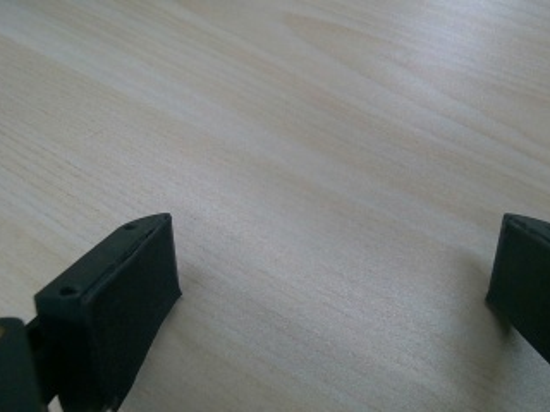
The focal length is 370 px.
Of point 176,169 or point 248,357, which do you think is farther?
point 176,169

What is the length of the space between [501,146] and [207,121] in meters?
0.098

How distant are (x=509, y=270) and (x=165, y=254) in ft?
0.242

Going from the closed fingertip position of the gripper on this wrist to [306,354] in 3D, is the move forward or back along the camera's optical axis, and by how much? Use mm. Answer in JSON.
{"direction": "back", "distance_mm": 19}

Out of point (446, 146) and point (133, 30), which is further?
point (133, 30)

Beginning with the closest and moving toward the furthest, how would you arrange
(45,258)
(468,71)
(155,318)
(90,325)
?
(90,325)
(155,318)
(45,258)
(468,71)

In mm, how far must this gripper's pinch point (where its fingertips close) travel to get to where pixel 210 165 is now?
42

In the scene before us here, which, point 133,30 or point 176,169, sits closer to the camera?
point 176,169

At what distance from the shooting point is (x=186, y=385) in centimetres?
9.2

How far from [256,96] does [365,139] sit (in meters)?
0.041

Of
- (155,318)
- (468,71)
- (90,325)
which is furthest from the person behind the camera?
(468,71)

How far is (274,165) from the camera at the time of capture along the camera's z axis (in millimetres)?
119

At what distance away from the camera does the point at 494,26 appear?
144 millimetres

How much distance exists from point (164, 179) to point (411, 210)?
3.01 inches

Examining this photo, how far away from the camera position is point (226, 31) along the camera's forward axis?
5.86 inches

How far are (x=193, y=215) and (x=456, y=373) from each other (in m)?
0.082

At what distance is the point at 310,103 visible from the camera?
0.130 metres

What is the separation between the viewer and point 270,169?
11.9cm

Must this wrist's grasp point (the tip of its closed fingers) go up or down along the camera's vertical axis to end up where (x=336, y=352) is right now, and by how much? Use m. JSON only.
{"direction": "down", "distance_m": 0.030}

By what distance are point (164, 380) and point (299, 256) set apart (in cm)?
4.6

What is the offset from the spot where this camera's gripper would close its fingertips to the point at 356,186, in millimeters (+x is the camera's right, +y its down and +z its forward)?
(9, -13, 2)

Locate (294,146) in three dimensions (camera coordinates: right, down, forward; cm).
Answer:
(0.7, -1.9, 12.2)

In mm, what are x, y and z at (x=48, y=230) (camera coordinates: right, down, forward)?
(-66, 7, 113)

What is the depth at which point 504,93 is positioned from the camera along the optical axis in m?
0.128

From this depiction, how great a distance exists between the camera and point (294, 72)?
0.137m

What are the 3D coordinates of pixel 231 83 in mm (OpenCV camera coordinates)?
(-16, -45, 137)

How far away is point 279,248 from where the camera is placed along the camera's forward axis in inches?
4.18
